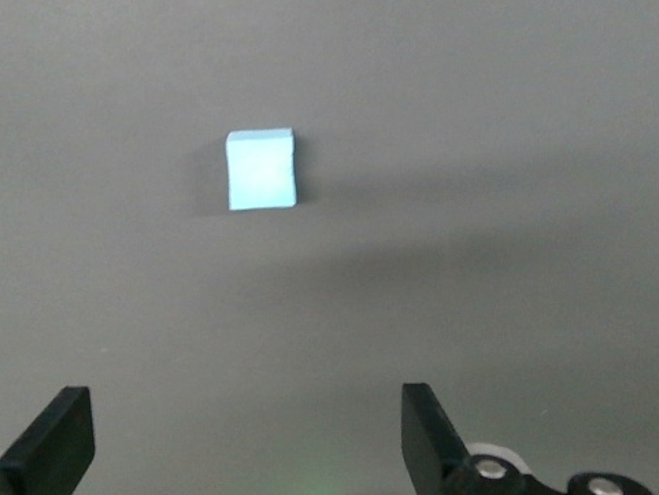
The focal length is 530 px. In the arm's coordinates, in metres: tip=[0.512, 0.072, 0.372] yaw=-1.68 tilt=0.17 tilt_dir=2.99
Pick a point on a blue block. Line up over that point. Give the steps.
Blue block: at (260, 170)
Going straight down, the gripper lands at: (272, 196)
Error right in the picture ≈ -0.009 m
Error up in the picture ≈ 0.024 m
Picture right, in the arm's axes = (cos(yaw), sin(yaw)) = (cos(-1.68), sin(-1.68)) = (-0.109, -0.994)
Picture up, in the arm's axes = (-sin(yaw), cos(yaw)) = (0.994, -0.109)
Move = error right · picture right + error up · picture up = -0.009 · (-0.109, -0.994) + 0.024 · (0.994, -0.109) = (0.025, 0.006) m
Target = tip + move = (0.512, 0.072) + (0.025, 0.006) = (0.537, 0.078) m
Distance to move = √(0.025² + 0.006²) = 0.026 m
Lined up to begin with (within 0.02 m)? 0.026 ≥ 0.02, so no
